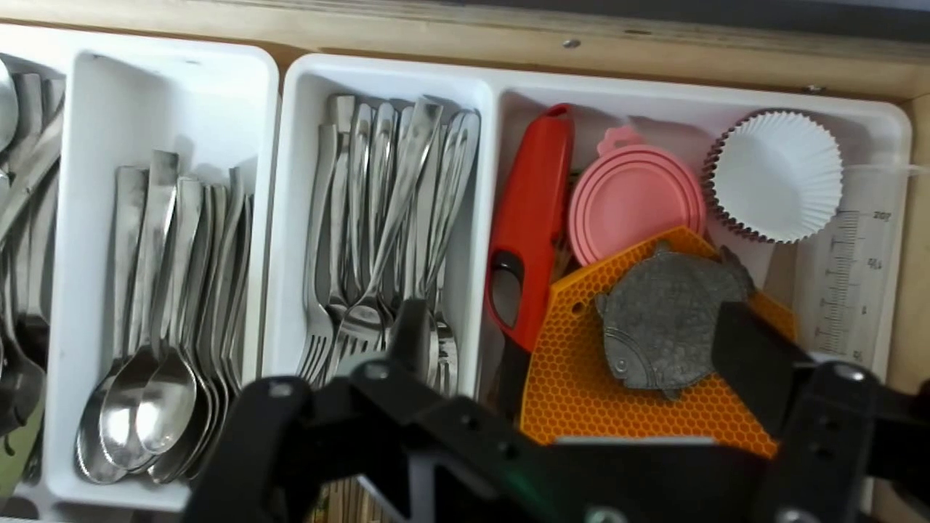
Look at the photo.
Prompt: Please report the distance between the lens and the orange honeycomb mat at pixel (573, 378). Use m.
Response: approx. 0.326 meters

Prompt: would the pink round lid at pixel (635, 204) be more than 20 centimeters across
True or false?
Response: false

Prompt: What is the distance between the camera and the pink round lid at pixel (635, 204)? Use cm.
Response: approx. 33.2 centimeters

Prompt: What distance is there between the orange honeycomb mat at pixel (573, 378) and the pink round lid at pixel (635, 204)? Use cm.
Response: approx. 11.4 centimeters

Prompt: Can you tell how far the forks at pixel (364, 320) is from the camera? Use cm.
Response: approx. 33.9 centimeters

